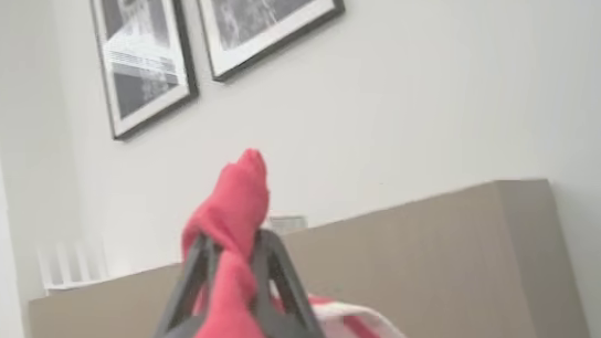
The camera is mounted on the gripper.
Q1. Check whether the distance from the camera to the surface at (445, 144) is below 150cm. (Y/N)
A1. Y

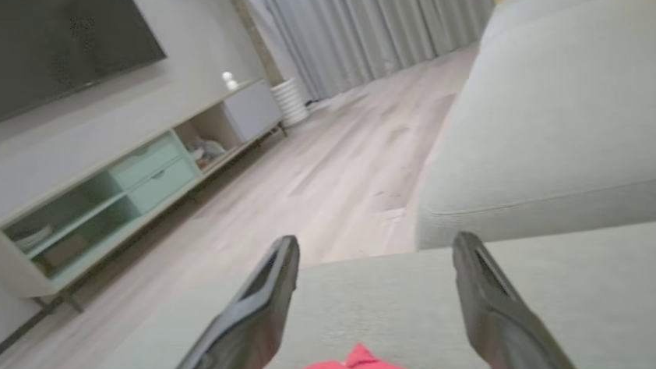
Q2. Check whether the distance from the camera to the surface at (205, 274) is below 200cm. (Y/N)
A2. Y

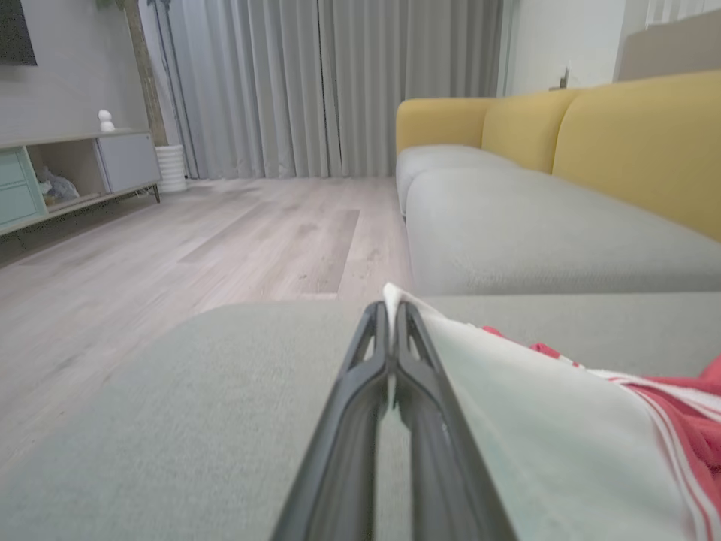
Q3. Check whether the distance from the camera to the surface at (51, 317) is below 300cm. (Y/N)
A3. Y

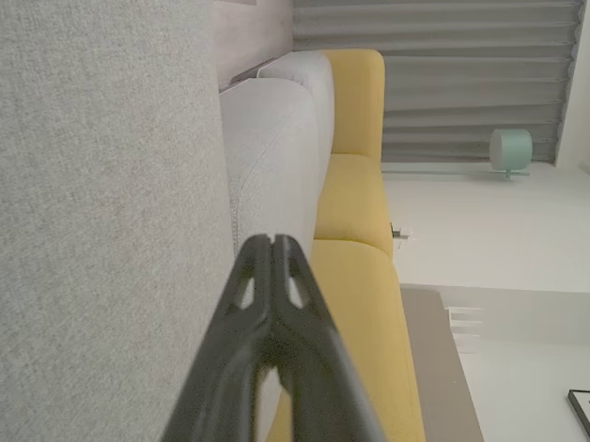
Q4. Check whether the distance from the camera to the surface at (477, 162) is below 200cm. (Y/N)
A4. N

